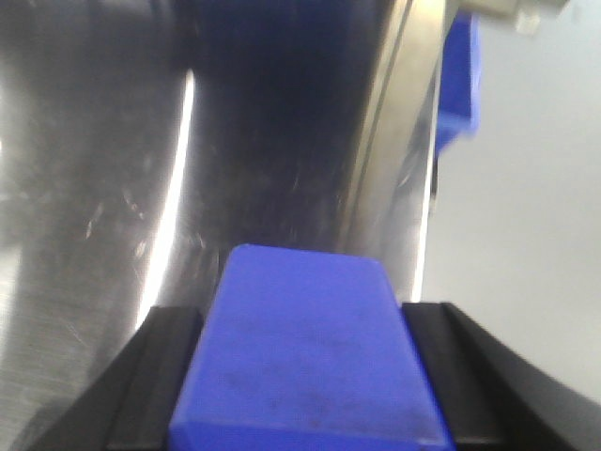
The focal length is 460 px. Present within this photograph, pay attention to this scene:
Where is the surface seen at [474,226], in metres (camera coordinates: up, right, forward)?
(-0.042, 0.434, 1.182)

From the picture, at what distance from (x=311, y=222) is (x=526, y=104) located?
1.328 m

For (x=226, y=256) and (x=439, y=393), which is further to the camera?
(x=226, y=256)

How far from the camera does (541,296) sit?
110.9 cm

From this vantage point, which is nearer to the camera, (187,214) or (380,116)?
(187,214)

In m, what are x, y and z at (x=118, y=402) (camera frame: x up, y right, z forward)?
(-0.032, -0.031, 0.078)

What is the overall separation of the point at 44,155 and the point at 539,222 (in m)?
1.179

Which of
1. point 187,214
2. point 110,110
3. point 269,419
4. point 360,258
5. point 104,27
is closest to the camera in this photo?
point 269,419

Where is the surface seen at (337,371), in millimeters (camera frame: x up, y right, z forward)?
(-28, 6, 81)

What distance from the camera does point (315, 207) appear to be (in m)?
0.336

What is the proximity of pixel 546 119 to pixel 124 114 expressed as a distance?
4.475 ft

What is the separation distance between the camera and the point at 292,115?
1.219 ft

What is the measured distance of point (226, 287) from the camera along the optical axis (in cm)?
10.5

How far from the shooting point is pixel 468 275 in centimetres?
113.3

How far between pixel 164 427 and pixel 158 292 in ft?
0.784

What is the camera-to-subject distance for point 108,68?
1.243 feet

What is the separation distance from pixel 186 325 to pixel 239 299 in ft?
0.040

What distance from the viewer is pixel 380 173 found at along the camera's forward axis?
35.2 cm

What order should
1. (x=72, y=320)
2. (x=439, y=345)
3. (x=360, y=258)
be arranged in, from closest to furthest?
1. (x=439, y=345)
2. (x=360, y=258)
3. (x=72, y=320)

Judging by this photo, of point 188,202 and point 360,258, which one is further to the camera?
point 188,202

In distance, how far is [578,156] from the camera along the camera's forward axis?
1344mm

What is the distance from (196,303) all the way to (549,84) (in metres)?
1.526

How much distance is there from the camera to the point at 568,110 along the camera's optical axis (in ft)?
4.705
